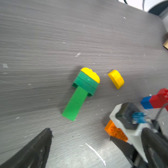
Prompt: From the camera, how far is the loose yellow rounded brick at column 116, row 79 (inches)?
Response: 12.6 inches

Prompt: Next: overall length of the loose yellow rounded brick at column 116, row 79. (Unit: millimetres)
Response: 61 millimetres

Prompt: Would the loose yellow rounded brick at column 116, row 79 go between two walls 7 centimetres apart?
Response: yes

